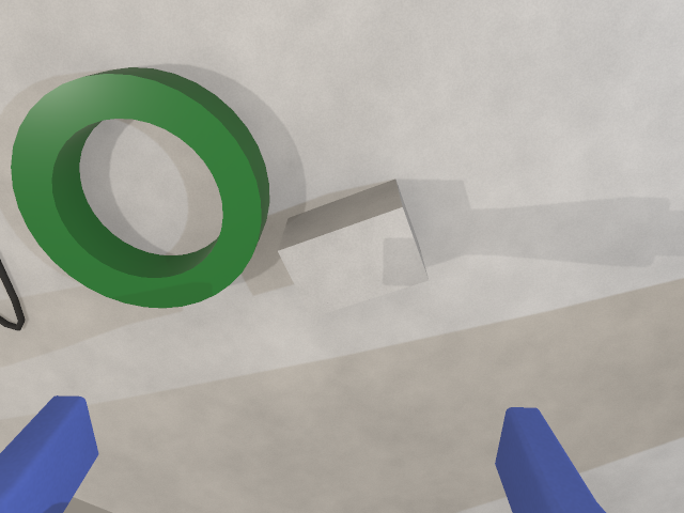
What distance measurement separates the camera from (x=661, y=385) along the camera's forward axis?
28.7 cm

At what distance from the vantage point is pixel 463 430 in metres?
0.31

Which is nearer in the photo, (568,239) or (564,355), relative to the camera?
(568,239)

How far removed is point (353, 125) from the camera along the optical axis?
0.22 metres

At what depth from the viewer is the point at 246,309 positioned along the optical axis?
26.9cm

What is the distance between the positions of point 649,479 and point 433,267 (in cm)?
22.6

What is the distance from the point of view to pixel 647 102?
21.3 centimetres

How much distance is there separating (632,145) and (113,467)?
14.53 inches

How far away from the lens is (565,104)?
214 millimetres

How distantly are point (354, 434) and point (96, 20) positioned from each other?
266 millimetres

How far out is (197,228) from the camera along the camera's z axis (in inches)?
9.71

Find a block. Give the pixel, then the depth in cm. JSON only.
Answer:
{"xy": [353, 249], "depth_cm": 20.8}

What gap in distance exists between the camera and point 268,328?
0.28 metres

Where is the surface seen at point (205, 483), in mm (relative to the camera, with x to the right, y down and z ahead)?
(-96, 160, 337)

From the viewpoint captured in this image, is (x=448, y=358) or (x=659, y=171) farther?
(x=448, y=358)

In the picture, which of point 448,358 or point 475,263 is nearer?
point 475,263

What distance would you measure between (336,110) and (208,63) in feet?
0.19

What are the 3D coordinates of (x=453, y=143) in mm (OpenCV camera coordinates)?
(52, -53, 224)
